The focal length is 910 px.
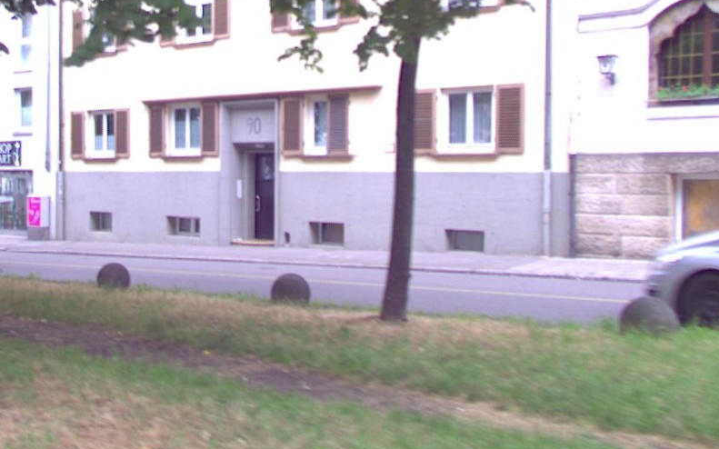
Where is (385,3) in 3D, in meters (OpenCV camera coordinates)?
(0.23, -1.95, 8.26)

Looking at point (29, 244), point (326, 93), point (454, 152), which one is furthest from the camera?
point (29, 244)

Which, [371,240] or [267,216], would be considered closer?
[371,240]

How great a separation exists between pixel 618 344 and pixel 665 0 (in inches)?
465

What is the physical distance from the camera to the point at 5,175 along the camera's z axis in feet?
104

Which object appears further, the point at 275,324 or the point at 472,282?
the point at 472,282

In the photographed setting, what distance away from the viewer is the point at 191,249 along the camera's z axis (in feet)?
76.8

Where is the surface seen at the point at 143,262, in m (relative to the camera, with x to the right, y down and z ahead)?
(-5.07, 0.86, 20.76)

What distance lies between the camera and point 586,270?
1641cm

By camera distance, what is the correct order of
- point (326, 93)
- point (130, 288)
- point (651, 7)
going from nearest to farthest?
1. point (130, 288)
2. point (651, 7)
3. point (326, 93)

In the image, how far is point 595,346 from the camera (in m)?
7.45

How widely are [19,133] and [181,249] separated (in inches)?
355

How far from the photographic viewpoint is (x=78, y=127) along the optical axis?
26.5 meters

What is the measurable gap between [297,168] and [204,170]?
3107mm

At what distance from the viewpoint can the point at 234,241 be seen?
2360 centimetres

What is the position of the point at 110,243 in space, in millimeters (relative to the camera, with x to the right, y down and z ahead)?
(-7326, 551, 25953)

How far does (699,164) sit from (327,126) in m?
8.17

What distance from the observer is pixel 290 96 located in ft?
72.5

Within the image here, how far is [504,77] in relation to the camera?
19220mm

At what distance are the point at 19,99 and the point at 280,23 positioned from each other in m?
11.3

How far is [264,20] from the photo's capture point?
22.6m

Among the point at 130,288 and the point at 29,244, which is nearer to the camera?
the point at 130,288

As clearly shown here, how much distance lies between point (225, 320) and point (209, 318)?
0.26 meters
